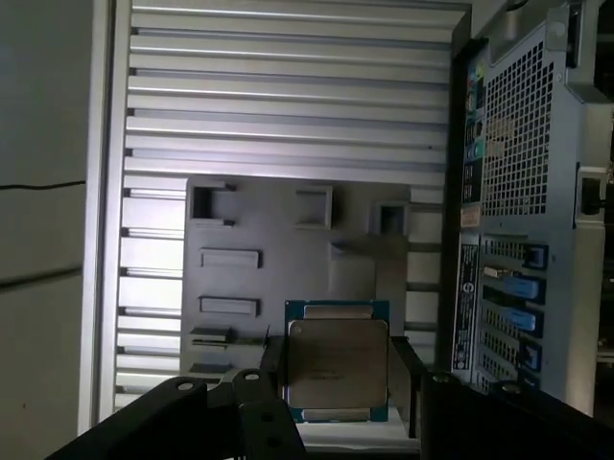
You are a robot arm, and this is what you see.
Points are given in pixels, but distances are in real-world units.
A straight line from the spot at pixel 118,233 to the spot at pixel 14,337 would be 120.4 cm long.
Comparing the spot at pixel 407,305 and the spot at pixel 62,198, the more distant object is the spot at pixel 62,198.
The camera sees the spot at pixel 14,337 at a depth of 123.3 cm.
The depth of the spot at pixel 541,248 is 22.8 cm.
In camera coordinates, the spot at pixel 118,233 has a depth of 37.6 cm.
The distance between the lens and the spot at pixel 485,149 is 31.1 cm.
